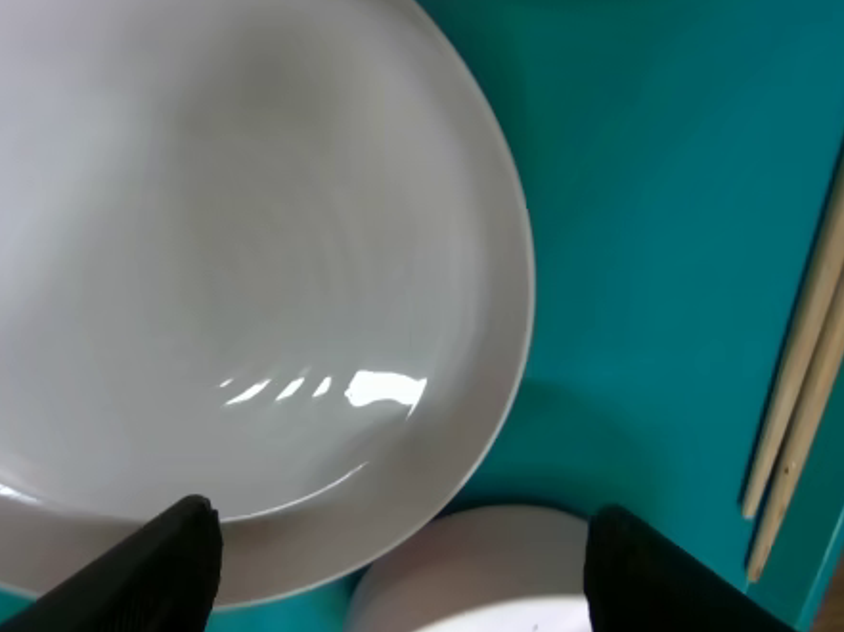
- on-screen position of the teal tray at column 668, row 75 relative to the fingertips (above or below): Above
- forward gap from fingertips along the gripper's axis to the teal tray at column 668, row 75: 9 cm
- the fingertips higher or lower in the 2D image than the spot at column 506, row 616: Higher
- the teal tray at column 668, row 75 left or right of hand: Right
